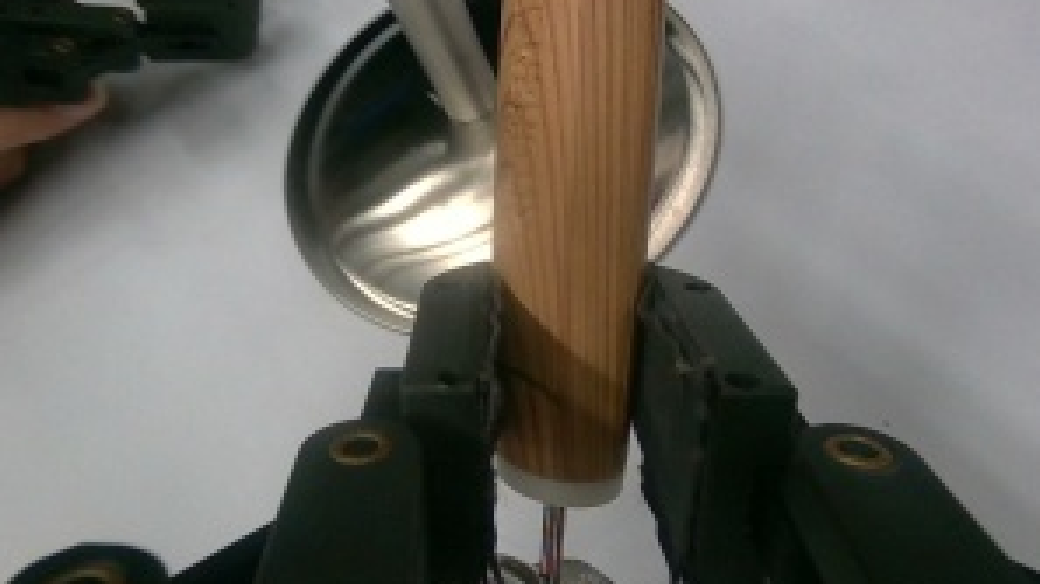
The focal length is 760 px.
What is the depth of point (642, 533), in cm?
19.5
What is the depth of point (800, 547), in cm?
7.1
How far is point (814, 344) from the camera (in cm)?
20.1
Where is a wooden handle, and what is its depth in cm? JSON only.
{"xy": [579, 124], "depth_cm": 9.2}
